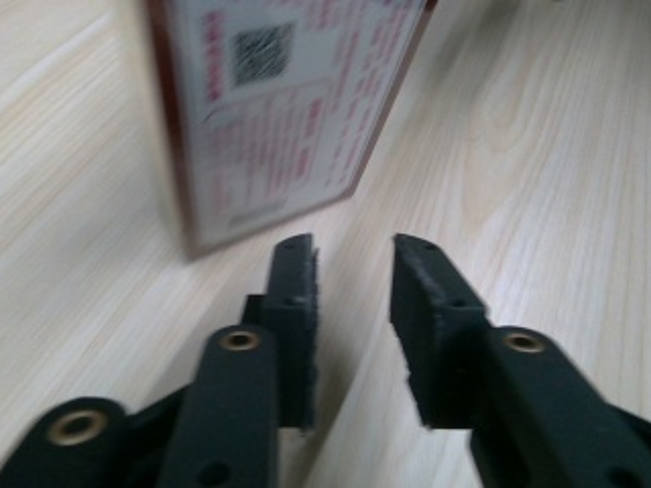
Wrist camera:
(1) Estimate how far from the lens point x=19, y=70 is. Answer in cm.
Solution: 15.1 centimeters.
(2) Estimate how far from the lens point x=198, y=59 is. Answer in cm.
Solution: 7.6 centimeters.
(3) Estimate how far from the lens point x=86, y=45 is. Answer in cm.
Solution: 16.1 centimeters.
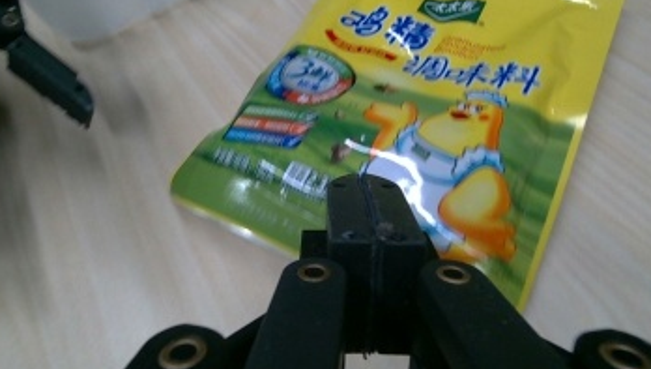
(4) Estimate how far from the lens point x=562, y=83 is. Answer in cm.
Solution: 18.0 centimeters.
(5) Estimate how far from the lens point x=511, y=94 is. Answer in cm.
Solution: 17.3 centimeters.
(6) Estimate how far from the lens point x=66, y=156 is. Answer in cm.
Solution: 20.9 centimeters.
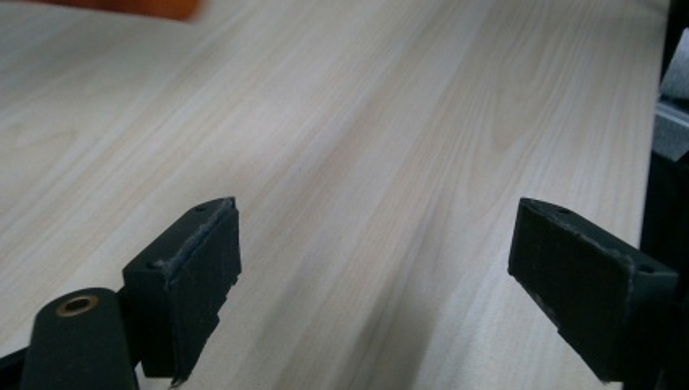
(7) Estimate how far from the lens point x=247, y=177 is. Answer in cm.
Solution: 15.2 centimeters.
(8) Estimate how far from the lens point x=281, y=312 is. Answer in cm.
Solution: 12.8 centimeters.
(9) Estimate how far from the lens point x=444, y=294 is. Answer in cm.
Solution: 13.6 centimeters.
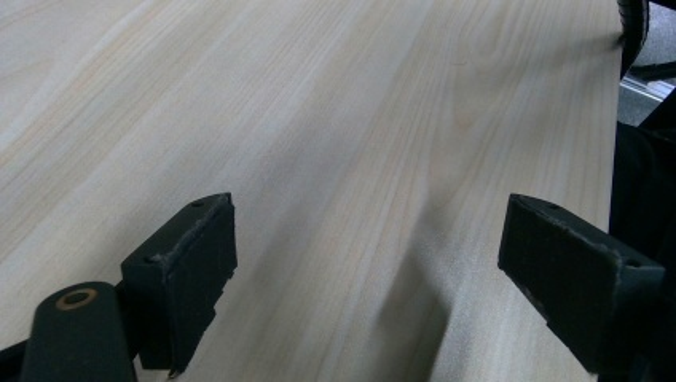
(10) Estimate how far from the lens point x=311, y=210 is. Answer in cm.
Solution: 12.9 centimeters.
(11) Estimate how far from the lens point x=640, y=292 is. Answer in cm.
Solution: 6.3 centimeters.
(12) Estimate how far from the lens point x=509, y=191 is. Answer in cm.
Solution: 14.4 centimeters.
